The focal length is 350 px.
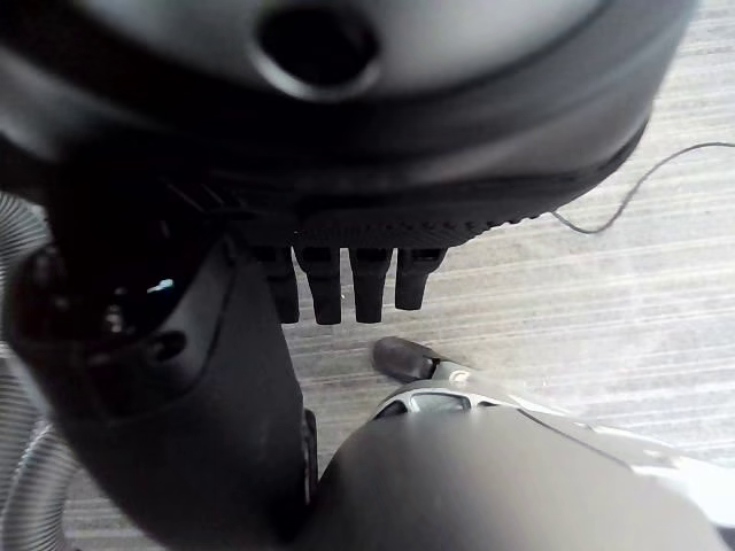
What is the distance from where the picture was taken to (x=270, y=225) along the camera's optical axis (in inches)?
2.81

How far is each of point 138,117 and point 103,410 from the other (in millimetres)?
40

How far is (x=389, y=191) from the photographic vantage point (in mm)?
65

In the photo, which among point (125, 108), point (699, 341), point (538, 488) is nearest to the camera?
point (125, 108)

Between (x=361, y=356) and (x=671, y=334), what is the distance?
1.514 feet

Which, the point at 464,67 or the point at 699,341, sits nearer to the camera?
the point at 464,67

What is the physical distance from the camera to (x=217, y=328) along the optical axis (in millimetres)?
54

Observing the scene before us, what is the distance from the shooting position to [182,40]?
44 millimetres

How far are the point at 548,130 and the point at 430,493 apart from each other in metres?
0.073

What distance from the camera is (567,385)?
0.515m

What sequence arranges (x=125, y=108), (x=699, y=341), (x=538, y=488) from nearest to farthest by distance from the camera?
1. (x=125, y=108)
2. (x=538, y=488)
3. (x=699, y=341)

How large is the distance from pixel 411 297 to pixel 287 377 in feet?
0.413

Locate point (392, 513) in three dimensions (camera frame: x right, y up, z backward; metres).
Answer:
(0.005, -0.044, -0.067)

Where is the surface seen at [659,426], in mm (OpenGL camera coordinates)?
(426, -202, -498)

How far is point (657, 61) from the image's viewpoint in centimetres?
6.0

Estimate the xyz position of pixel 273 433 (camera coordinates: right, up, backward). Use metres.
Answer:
(-0.018, -0.029, -0.068)

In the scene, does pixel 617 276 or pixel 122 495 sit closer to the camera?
pixel 122 495

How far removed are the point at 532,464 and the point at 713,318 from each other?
63.7cm

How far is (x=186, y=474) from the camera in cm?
5.3

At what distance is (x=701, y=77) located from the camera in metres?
0.513

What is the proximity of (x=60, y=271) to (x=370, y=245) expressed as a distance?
59 mm

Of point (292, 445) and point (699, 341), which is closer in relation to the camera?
point (292, 445)

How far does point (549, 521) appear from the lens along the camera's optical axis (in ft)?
0.198
